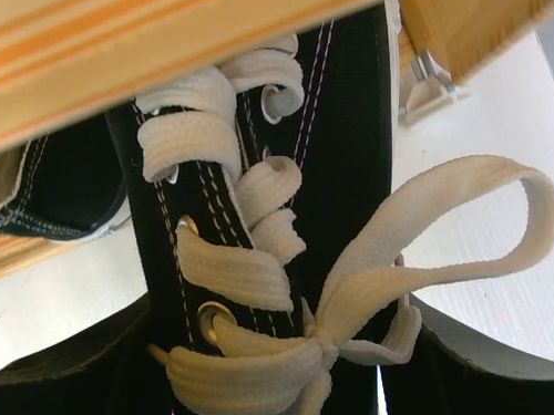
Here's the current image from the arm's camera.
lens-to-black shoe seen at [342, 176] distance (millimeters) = 95
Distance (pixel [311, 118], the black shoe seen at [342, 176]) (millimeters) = 14
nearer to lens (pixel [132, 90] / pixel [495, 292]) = pixel [132, 90]
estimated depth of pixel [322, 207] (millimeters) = 94
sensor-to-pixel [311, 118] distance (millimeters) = 93
